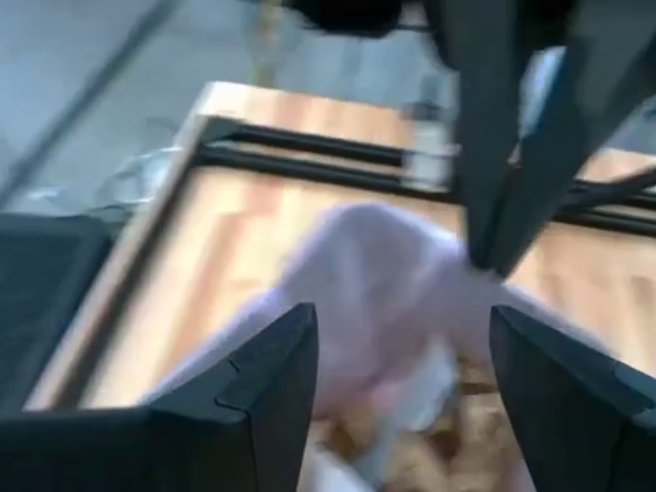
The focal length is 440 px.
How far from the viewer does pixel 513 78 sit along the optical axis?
94mm

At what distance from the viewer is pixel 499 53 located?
3.78 inches

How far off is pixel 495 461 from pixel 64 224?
0.806 m

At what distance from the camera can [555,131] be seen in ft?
0.296

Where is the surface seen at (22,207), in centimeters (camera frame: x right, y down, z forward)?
(-100.9, -12.8, 156.9)

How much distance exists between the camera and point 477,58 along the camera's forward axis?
0.322ft

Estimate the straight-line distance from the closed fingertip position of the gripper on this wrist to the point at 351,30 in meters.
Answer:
0.114

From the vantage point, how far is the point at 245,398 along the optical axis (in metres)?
0.063

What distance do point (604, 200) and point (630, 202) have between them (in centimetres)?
9.2

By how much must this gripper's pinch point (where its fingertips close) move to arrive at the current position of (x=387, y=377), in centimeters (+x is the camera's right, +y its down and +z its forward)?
(2.1, 7.2, 19.8)

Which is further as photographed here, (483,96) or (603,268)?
(603,268)

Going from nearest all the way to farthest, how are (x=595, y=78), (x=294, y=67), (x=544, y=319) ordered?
(x=595, y=78), (x=544, y=319), (x=294, y=67)

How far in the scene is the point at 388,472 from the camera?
25.8cm

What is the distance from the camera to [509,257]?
0.307 ft

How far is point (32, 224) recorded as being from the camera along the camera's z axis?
813 millimetres

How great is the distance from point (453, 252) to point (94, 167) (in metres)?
1.719

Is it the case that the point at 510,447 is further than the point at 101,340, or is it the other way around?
the point at 101,340

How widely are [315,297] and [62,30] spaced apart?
2.576 meters

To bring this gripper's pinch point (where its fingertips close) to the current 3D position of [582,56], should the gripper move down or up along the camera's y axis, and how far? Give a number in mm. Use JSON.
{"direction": "up", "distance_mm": 60}

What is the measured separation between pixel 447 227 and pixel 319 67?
5.713 feet

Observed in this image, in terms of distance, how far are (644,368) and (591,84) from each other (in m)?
0.519

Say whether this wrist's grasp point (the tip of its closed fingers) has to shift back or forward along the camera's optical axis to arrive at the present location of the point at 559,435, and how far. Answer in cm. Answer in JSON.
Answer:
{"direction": "back", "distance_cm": 3.7}

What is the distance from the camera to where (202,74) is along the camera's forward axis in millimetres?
2079

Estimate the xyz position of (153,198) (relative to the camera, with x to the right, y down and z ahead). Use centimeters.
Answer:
(-21.5, -5.8, 57.5)

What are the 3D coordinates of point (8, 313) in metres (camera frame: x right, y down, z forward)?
(-0.475, 0.102, 0.708)

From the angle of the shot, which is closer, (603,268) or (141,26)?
(603,268)

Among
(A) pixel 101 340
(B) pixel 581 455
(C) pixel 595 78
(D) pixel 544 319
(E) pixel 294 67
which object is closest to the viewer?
(B) pixel 581 455
